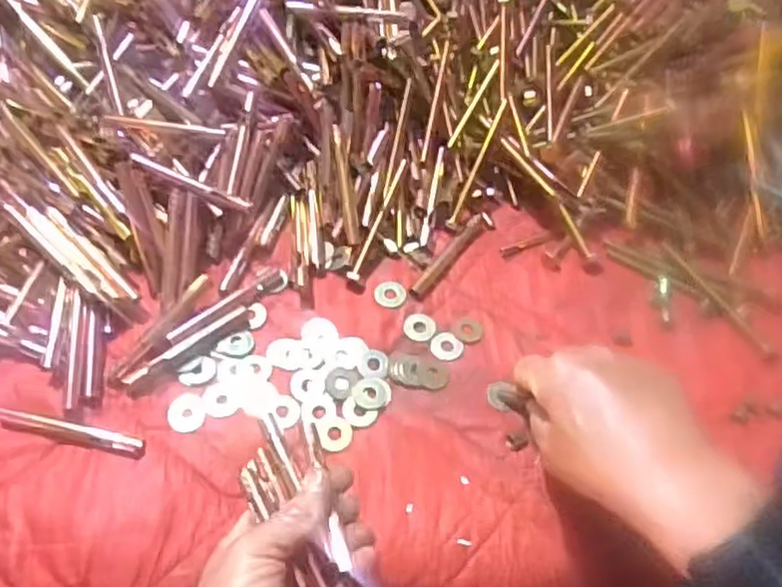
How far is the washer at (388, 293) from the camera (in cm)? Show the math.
Endpoints: (373, 294), (407, 294)
Actual size ≈ 2.4 cm
Size in the image = 407 - 373 = 34 px
Focal length ≈ 710 px
Distance = focal length × actual size / size in the image = 710 × 2.4 / 34 = 50.1 cm
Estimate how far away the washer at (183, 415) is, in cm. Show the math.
Endpoints: (186, 393), (186, 433)
Actual size ≈ 2.5 cm
Size in the image = 433 - 393 = 40 px
Distance = focal length × actual size / size in the image = 710 × 2.5 / 40 = 44.4 cm
